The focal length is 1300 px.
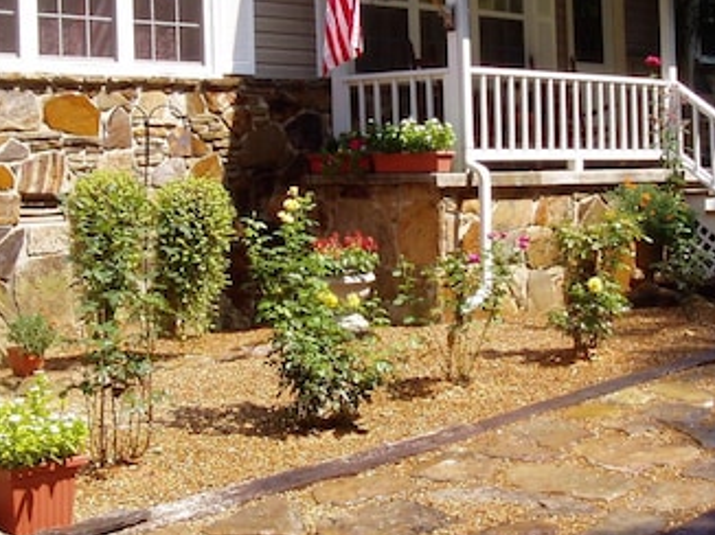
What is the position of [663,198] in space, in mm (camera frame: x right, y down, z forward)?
(2413, -545, 10245)

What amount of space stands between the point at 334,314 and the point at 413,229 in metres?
3.39

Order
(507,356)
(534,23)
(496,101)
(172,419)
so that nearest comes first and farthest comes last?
(172,419) < (507,356) < (496,101) < (534,23)

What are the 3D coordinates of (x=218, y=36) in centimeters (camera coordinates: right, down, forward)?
(-109, -182, 1024)

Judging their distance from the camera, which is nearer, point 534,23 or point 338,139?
point 338,139

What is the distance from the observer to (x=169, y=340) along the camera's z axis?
9.23m

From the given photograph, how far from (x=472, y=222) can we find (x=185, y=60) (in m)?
2.57

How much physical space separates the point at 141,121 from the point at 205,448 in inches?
162

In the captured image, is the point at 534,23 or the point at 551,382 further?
the point at 534,23

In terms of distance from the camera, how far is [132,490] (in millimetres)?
5507

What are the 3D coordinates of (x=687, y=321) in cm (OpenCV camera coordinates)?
(240, 39, 945)

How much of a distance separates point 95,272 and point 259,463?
1.58 meters

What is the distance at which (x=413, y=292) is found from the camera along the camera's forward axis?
375 inches

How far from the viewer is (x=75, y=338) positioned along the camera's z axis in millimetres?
9229

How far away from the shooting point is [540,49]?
1353 cm

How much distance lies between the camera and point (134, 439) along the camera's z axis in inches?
239

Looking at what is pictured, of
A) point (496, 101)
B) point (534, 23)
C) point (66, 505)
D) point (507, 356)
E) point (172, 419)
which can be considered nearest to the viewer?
point (66, 505)

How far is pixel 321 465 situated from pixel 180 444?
0.81m

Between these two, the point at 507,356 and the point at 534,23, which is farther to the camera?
the point at 534,23

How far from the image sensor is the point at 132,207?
8.80m

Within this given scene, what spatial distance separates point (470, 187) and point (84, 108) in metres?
2.88

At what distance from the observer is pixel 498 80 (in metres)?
10.2

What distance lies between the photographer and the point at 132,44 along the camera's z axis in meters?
9.78
